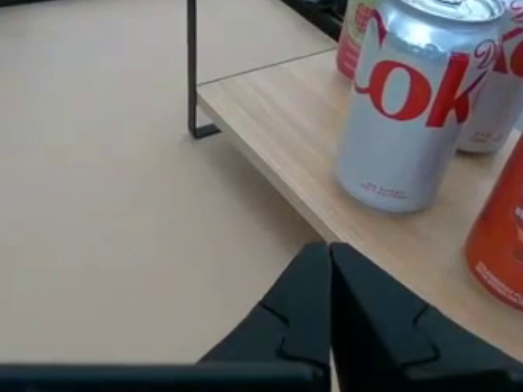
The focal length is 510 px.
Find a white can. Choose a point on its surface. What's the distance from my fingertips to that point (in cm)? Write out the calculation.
Where the fingertips would meet: at (332, 263), depth ≈ 10.9 cm
White can: at (433, 35), depth ≈ 22.9 cm
Forward = object depth − fingertip depth = 22.9 − 10.9 = 12.0 cm
Right of the fingertips ≈ 5.7 cm
Down from the fingertips ≈ -8.3 cm
Total distance = √(forward² + right² + down²) = √(12.0² + 5.7² + (-8.3)²) = 15.7 cm
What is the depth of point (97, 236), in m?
0.324
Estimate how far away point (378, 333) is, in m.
0.068
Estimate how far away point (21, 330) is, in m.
0.271
